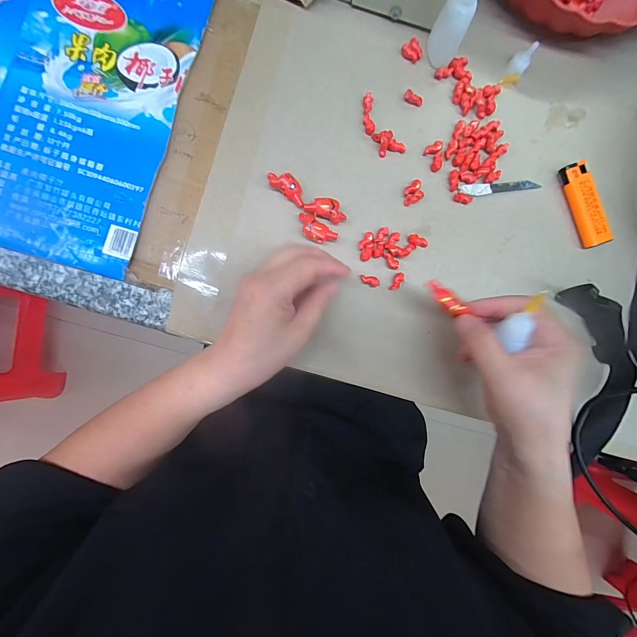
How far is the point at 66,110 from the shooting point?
10.73 inches

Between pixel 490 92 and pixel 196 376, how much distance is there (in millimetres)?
370

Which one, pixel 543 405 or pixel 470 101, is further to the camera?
pixel 470 101

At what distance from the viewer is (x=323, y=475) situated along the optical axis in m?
0.244

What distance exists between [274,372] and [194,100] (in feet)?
0.836

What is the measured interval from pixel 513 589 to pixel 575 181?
0.350 metres

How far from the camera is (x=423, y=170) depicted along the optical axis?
29.8 cm

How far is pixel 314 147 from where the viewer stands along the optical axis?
0.290 m

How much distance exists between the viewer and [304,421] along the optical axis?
31.8 cm

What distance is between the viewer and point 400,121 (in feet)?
0.973

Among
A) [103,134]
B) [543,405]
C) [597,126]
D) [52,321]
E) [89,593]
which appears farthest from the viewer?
[52,321]

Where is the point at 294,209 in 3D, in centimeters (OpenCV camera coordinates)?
(-2.1, -9.8, 28.3)

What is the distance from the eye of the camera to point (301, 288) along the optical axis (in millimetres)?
219

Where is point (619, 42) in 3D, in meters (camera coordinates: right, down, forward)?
(0.309, -0.283, 0.322)

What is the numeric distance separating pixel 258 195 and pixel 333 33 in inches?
6.75

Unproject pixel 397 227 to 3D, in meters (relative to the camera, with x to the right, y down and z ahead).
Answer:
(0.074, -0.085, 0.294)

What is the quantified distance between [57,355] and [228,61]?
1039mm

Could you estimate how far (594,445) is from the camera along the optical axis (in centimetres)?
30.1

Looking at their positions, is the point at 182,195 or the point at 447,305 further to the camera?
the point at 182,195

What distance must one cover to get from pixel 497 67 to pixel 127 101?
14.12 inches

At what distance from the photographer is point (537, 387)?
0.210 meters

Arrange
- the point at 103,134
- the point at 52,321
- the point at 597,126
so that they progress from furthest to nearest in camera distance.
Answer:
the point at 52,321 → the point at 597,126 → the point at 103,134

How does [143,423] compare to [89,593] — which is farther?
[143,423]
